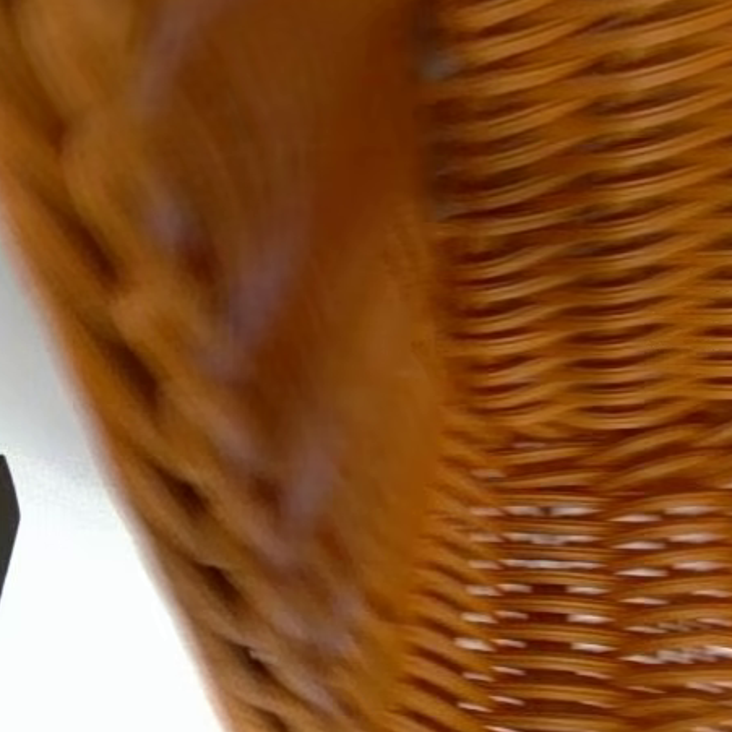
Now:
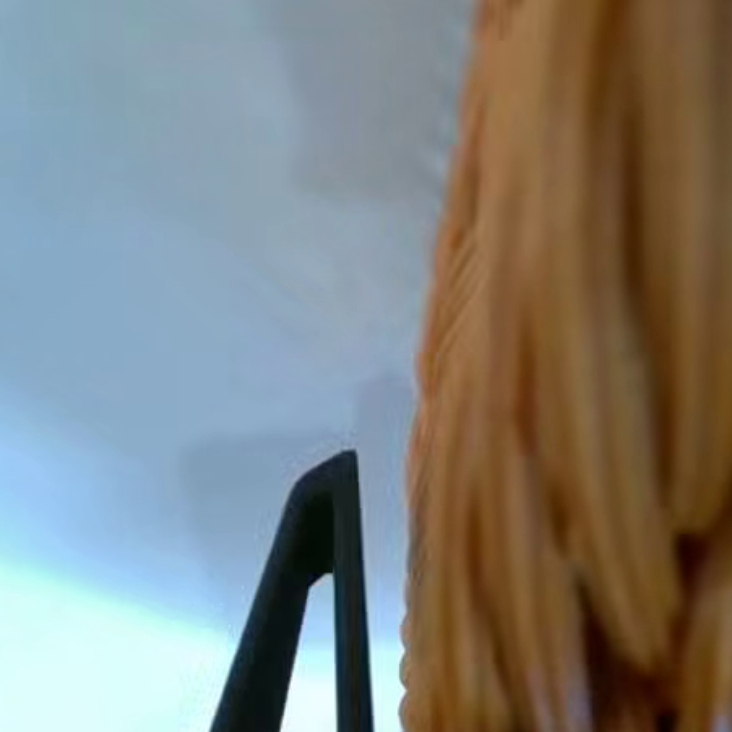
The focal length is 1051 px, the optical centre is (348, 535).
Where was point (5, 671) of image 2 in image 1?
[140, 593]
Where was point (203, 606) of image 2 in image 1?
hidden
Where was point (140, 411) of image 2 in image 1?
hidden
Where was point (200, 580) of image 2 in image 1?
hidden
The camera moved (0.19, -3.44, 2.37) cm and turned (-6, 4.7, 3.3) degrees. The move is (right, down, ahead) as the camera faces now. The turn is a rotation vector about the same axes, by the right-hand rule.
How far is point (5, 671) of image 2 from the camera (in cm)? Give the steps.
Match in image 1: (140, 593)
Lens distortion: small
Without the rotation = (140, 593) rotated by (6, -4.7, -3.3) degrees = (50, 498)
Disparity in y = 498 - 671 = -173 px
Pixels from centre = 498 - 535 = -37 px
Depth = (focal length · move down - pixels from centre · move ahead) / disparity = (1051 · (-3.44) - (-37) · 2.37) / (-173) = (-3615.44 - (-87.69)) / (-173) = -3527.75 / (-173) = 20.4 cm
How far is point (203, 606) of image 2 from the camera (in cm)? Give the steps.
Match in image 1: hidden, so can't triangulate
Depth ≈ 20.0 cm
